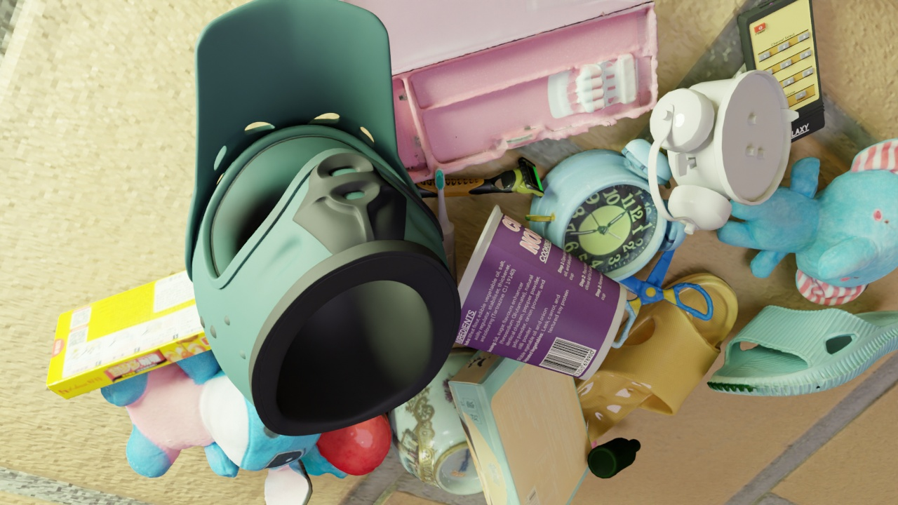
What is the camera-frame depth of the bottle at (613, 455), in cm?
69.8
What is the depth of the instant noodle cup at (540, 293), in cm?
52.9
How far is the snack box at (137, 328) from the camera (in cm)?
53.7
